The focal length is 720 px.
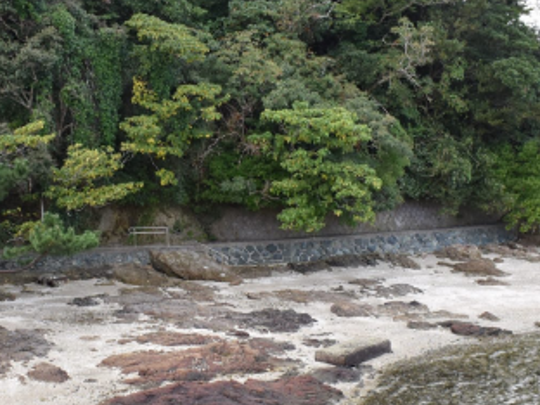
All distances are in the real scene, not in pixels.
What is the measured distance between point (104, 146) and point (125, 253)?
390 cm

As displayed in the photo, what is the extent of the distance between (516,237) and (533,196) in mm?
2882

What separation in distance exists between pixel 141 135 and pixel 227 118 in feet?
14.2

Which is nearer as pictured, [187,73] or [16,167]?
[16,167]

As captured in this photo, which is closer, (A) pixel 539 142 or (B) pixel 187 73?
(B) pixel 187 73

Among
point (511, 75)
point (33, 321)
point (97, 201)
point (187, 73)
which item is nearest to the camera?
point (33, 321)

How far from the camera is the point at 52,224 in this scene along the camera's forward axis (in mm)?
19383

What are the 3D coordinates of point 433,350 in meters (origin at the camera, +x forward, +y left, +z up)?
(18.12, -4.10, -3.74)

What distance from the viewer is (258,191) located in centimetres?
2776

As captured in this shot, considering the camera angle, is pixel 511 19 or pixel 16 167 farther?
pixel 511 19

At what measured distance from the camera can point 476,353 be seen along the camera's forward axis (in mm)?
17873

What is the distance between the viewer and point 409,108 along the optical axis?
32.3 m

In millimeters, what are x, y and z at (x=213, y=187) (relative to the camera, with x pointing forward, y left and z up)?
(27889, 2201, 551)

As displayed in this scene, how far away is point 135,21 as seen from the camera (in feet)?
86.8

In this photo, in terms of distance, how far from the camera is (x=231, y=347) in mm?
16199

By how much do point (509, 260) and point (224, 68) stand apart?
14456 millimetres

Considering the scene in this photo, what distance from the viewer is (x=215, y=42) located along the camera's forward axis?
2846cm

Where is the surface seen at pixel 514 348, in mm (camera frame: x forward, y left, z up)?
(18486, -6216, -3743)

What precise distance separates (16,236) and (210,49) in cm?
1149

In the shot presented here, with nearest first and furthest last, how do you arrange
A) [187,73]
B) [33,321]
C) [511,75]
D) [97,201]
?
[33,321] < [97,201] < [187,73] < [511,75]

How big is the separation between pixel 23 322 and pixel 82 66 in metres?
11.4

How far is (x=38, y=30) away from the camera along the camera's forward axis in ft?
81.0

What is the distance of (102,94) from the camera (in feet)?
85.0
